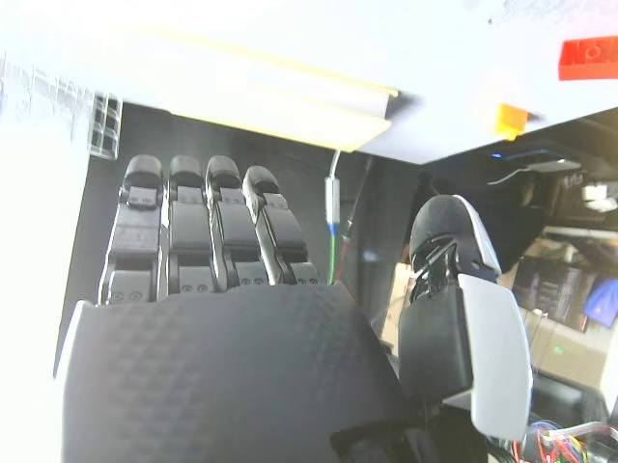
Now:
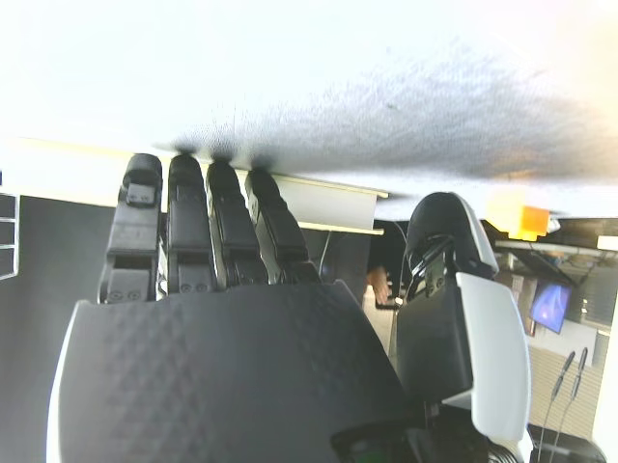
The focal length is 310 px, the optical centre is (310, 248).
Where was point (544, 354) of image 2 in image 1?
[594, 354]
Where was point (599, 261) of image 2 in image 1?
out of view
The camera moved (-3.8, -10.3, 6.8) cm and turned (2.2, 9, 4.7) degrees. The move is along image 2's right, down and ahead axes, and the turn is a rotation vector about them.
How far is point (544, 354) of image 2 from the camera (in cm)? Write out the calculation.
Match in image 1: (594, 354)
Lens distortion: too large to triangulate
Depth by eye ≈ 175.4 cm
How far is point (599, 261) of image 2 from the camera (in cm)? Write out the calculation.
Match in image 1: out of view, so can't triangulate
Depth by eye ≈ 154.1 cm
